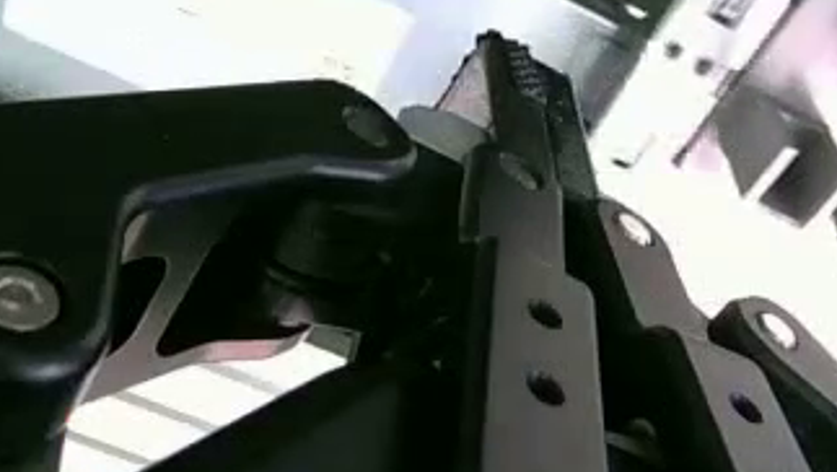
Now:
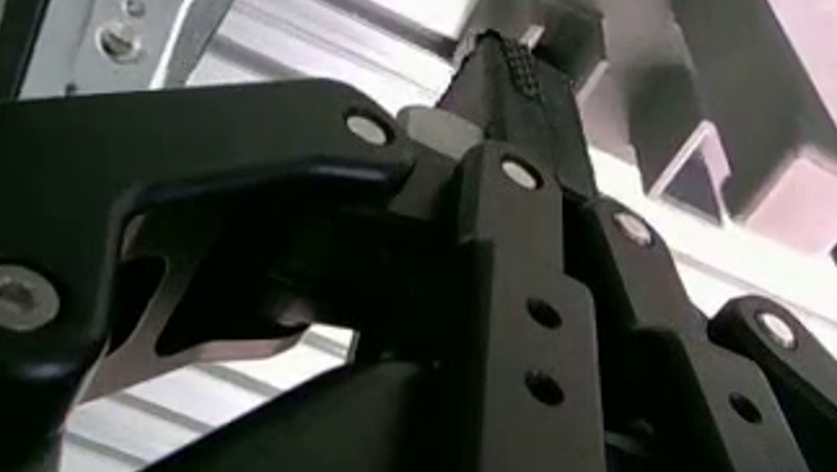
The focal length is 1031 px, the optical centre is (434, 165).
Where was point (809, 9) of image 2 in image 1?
out of view
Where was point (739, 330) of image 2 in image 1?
on the gripper
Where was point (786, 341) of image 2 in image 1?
on the gripper
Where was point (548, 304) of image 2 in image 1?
on the gripper
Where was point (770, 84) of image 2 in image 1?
out of view
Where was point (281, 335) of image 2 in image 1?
on the gripper
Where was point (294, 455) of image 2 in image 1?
on the gripper
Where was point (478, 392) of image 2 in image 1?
on the gripper
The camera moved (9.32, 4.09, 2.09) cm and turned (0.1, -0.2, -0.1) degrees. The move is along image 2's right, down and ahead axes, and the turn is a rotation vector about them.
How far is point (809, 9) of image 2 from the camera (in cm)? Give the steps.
Same point in image 1: out of view, so can't triangulate
Estimated depth ≈ 36.8 cm
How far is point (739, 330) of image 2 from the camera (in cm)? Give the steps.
Same point in image 1: it moves with the camera, so can't triangulate
Estimated depth ≈ 12.0 cm
